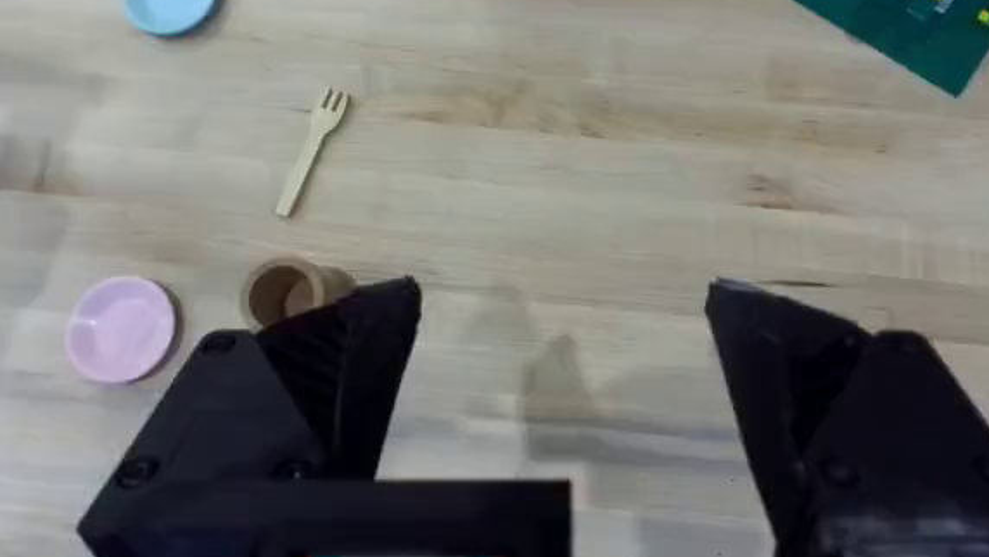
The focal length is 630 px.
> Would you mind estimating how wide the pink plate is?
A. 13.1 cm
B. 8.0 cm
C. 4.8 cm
B
